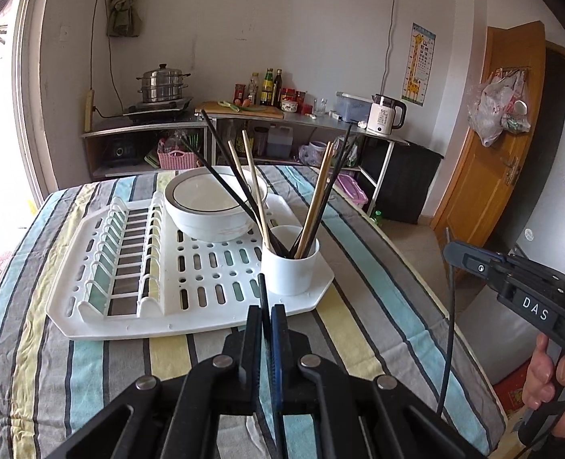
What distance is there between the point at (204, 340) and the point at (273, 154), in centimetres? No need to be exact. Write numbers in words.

One hundred forty-five centimetres

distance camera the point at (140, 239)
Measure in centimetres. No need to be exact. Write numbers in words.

Thirty-four centimetres

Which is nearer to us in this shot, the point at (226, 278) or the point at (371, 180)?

The point at (226, 278)

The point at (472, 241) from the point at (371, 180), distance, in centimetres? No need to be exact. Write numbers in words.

Eighty-one centimetres

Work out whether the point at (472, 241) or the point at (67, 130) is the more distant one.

The point at (472, 241)

